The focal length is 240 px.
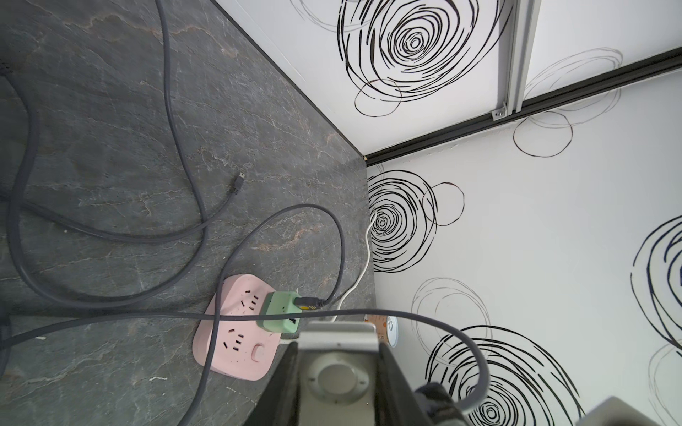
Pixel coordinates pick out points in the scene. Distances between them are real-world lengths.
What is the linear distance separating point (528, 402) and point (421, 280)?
316mm

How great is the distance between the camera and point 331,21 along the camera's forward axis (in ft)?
1.409

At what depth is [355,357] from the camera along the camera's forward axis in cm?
8.0

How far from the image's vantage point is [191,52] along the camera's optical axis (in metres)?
0.308

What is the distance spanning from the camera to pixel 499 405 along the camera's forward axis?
0.537 m

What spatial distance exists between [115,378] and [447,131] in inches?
31.83

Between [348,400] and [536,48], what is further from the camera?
[536,48]

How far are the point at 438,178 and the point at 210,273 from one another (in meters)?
0.653

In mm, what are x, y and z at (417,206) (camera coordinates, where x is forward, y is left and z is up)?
(734, -243, 27)

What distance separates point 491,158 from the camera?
657mm

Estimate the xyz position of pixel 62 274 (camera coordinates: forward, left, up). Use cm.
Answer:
(18.1, 21.1, -4.2)

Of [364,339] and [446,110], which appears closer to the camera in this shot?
[364,339]

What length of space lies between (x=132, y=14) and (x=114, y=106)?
4.28 inches

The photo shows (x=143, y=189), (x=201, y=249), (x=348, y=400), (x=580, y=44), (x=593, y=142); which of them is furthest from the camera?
(x=593, y=142)

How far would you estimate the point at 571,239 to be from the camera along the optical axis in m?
0.536

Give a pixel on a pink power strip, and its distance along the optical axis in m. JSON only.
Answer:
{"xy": [236, 332], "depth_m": 0.263}

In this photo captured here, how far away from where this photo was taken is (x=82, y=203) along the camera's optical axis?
7.77 inches

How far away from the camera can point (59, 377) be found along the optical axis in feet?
0.564
